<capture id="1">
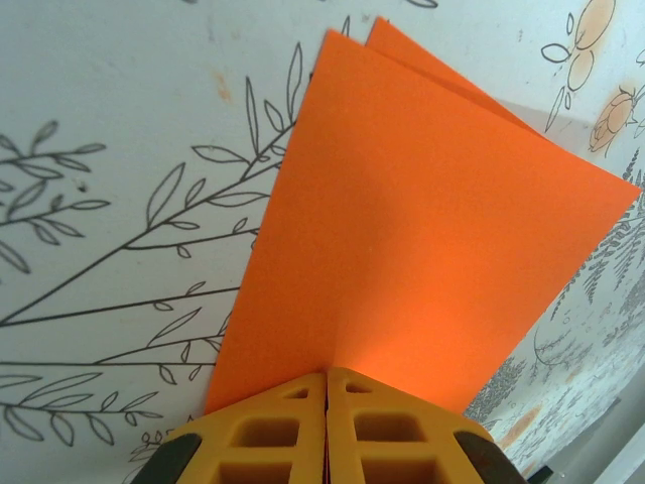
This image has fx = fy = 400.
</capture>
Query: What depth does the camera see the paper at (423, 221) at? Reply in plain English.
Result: That's 0.078 meters.
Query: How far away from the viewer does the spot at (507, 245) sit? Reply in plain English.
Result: It's 0.096 meters away.
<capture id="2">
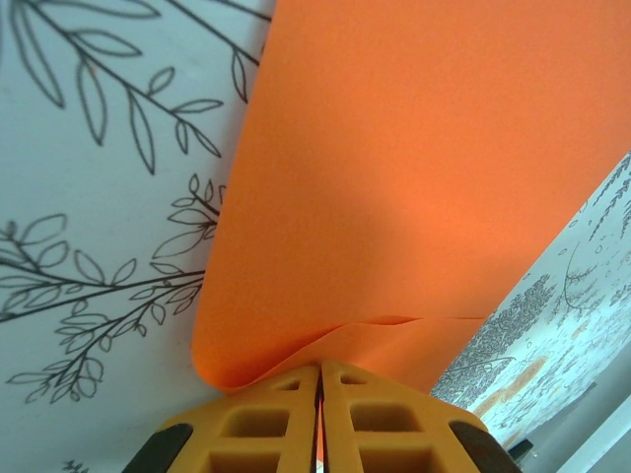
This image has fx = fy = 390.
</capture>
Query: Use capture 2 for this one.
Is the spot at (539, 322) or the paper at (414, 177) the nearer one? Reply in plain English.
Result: Should be the paper at (414, 177).
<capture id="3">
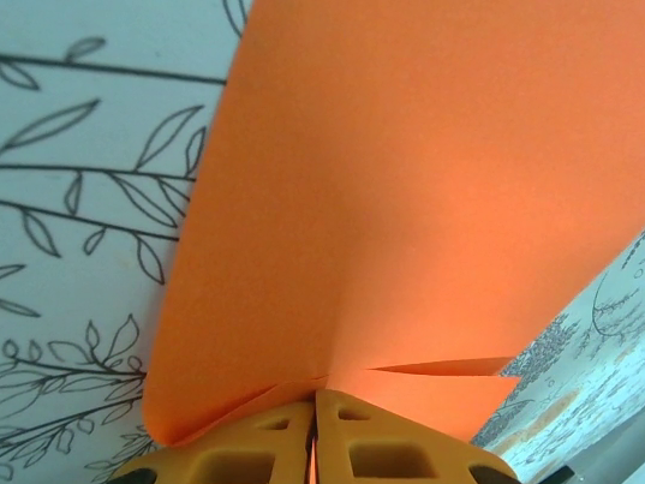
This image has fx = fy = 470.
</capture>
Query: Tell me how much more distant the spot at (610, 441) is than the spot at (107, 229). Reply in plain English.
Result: Close to 0.553 meters.
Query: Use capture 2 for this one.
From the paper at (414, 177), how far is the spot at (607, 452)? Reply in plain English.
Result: approx 0.751 meters
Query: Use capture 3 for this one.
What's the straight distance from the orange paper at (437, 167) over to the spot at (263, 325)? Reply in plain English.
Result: approx 0.034 meters
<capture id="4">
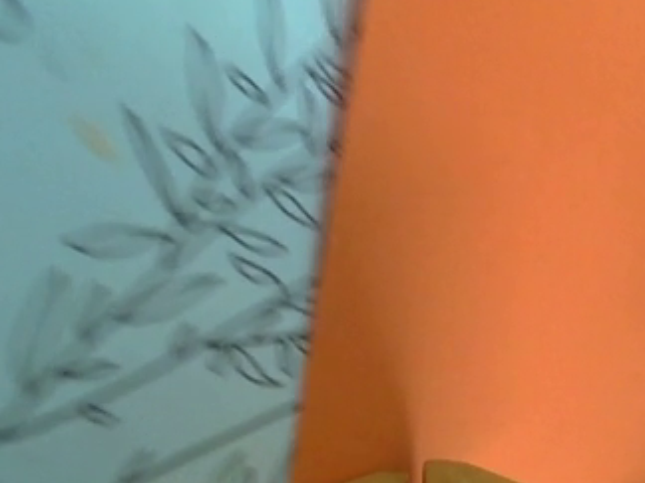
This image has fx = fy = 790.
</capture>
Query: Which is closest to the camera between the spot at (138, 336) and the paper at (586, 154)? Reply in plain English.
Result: Should be the spot at (138, 336).
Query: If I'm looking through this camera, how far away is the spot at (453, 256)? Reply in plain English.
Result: 0.088 meters from the camera.
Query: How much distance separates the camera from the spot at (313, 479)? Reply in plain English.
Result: The camera is 0.085 meters from the spot at (313, 479).
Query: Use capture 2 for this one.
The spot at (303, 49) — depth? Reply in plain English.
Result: 0.048 meters.
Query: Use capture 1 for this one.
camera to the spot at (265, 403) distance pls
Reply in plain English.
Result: It's 0.074 meters away.
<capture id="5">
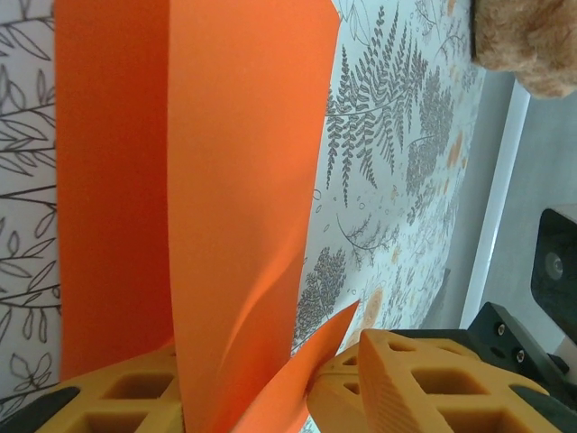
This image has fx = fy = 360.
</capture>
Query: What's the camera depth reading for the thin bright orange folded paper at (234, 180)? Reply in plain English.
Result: Depth: 0.094 meters.
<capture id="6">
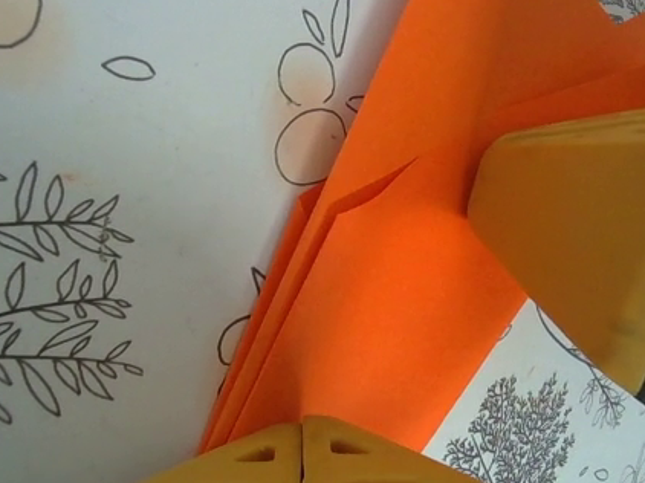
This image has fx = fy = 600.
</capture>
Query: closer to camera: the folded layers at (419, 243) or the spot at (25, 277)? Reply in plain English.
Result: The spot at (25, 277) sits closer.
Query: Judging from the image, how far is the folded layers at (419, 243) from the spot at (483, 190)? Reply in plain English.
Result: Close to 0.014 meters.
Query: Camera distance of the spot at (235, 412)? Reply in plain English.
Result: About 0.087 meters.
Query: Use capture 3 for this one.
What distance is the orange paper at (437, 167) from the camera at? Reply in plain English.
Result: Depth: 0.069 meters.
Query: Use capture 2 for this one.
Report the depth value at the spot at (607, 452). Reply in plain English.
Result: Around 0.586 meters.
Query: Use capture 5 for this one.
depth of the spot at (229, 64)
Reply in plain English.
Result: Its depth is about 0.081 meters.
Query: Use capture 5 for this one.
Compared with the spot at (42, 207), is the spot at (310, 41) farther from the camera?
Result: Yes
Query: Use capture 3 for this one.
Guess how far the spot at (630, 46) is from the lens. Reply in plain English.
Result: That's 0.076 meters.
